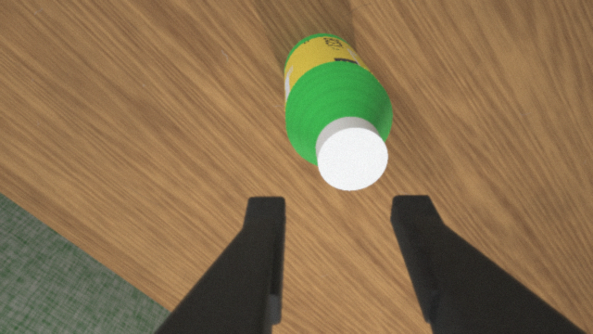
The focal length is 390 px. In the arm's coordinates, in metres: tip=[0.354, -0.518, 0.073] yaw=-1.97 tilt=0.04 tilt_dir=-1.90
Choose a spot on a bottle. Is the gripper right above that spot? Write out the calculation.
Bottle: pixel (336, 111)
Going straight down, the gripper lands at: (314, 101)
Offset right in the picture ≈ 0.009 m
Offset up in the picture ≈ -0.001 m
Picture right, in the arm's axes = (cos(yaw), sin(yaw)) = (cos(-1.97), sin(-1.97)) = (-0.389, -0.921)
Picture up, in the arm's axes = (-sin(yaw), cos(yaw)) = (0.921, -0.389)
Move = offset right × picture right + offset up × picture up = 0.009 × (-0.389, -0.921) + (-0.001) × (0.921, -0.389) = (-0.004, -0.008) m
Goal = tip + move = (0.354, -0.518) + (-0.004, -0.008) = (0.350, -0.526) m
Distance to move = √((-0.004)² + (-0.008)²) = 0.009 m
Lined up (within 0.02 m)? 0.009 < 0.02, so yes
